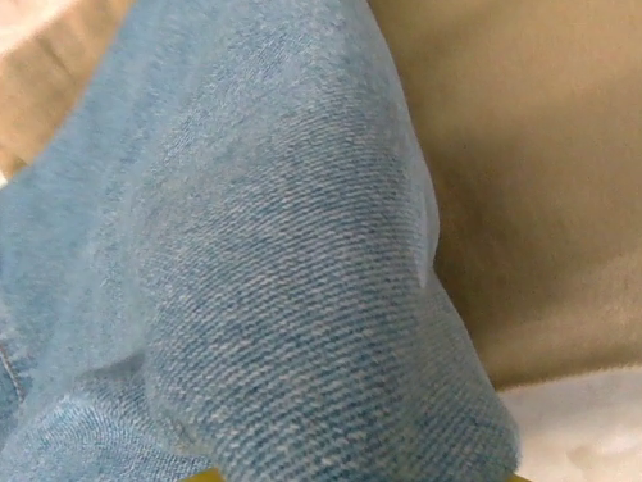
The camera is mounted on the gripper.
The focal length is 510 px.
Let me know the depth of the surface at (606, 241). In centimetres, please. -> From the lens, the surface at (606, 241) is about 23 cm away.
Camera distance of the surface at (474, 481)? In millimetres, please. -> Along the camera's viewing axis, the surface at (474, 481) is 64 mm out.
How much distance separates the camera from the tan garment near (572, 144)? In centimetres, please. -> The z-distance from the camera to the tan garment near (572, 144) is 23 cm.
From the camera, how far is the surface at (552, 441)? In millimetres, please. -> From the lens, the surface at (552, 441) is about 237 mm away.
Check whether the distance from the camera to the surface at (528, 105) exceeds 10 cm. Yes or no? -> yes
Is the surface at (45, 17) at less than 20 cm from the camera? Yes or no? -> no
